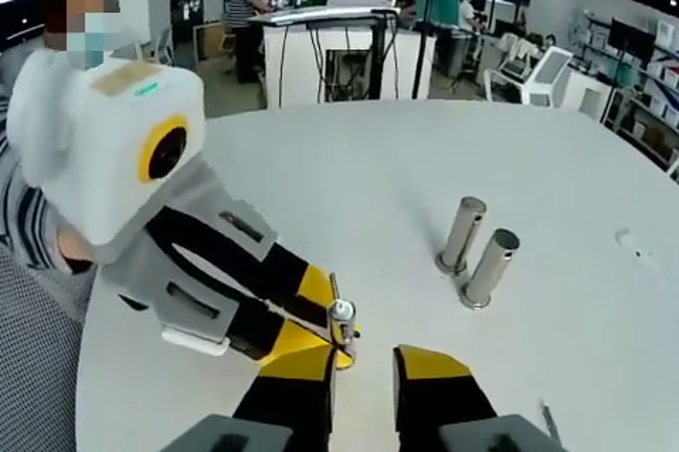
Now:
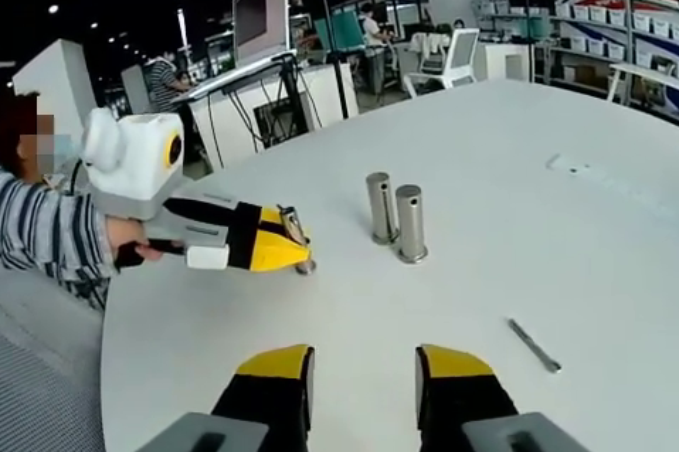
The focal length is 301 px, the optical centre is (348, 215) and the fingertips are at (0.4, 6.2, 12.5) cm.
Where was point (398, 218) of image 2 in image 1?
[480, 258]
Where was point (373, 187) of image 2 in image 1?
[464, 213]
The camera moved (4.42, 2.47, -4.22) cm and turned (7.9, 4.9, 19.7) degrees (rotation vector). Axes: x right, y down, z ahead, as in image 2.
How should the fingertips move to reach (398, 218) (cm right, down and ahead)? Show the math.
Match in image 1: (480, 258)
Lens distortion: too large to triangulate
Estimated depth ≈ 23.4 cm
Right of the camera = (x - centre x) × depth / focal length = (398 - 348) × 23.4 / 301 = 3.9 cm
Down from the camera = (y - centre y) × depth / focal length = (218 - 215) × 23.4 / 301 = 0.2 cm
Offset = (right, down, depth) - fingertips = (3.9, 0.2, 23.4) - (0.4, 6.2, 12.5) = (3.5, -6.0, 10.9) cm
Between the fingers? no
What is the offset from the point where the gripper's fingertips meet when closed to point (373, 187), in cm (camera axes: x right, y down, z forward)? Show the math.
Match in image 1: (464, 213)
Lens distortion: too large to triangulate
Estimated depth ≈ 24.8 cm
Right of the camera = (x - centre x) × depth / focal length = (373 - 348) × 24.8 / 301 = 2.1 cm
Down from the camera = (y - centre y) × depth / focal length = (187 - 215) × 24.8 / 301 = -2.3 cm
Offset = (right, down, depth) - fingertips = (2.1, -2.3, 24.8) - (0.4, 6.2, 12.5) = (1.7, -8.5, 12.3) cm
Between the fingers? no
